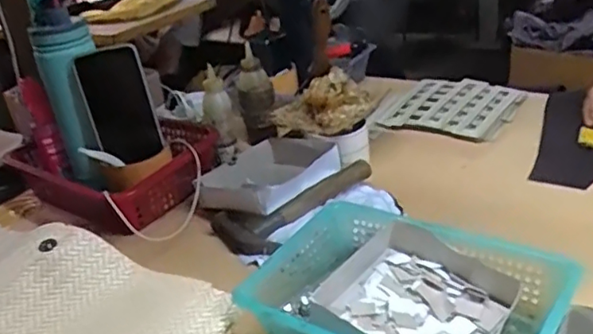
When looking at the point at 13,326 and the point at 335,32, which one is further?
the point at 335,32

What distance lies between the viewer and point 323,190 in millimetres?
717

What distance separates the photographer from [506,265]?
0.52 m

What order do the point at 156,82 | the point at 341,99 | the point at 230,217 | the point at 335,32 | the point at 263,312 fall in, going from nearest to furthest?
the point at 263,312, the point at 230,217, the point at 341,99, the point at 335,32, the point at 156,82

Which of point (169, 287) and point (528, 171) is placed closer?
point (169, 287)

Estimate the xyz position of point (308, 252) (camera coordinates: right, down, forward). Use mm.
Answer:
(11, 84, 585)

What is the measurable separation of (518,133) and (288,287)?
16.28 inches

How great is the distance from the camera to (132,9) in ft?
5.83

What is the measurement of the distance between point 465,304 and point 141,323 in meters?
0.28

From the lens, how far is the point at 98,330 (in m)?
0.52

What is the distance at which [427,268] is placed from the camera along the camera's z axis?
0.55 meters

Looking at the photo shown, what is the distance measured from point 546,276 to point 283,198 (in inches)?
11.14

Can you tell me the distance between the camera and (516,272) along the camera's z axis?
518mm

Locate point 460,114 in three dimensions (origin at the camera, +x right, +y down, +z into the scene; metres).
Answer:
(0.234, -0.074, 0.851)

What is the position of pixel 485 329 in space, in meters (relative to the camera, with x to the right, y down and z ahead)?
(0.160, 0.138, 0.506)

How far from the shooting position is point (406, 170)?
2.477 feet

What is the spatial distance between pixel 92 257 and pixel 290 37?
0.50 meters

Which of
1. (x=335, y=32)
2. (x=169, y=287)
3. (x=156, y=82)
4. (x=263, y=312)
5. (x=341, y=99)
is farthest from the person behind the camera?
(x=156, y=82)

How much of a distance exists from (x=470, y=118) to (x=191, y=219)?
16.16 inches

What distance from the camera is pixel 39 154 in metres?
0.82

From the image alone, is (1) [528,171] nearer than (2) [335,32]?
Yes

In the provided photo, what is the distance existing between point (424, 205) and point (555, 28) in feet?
5.00

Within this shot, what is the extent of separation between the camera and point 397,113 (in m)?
0.89
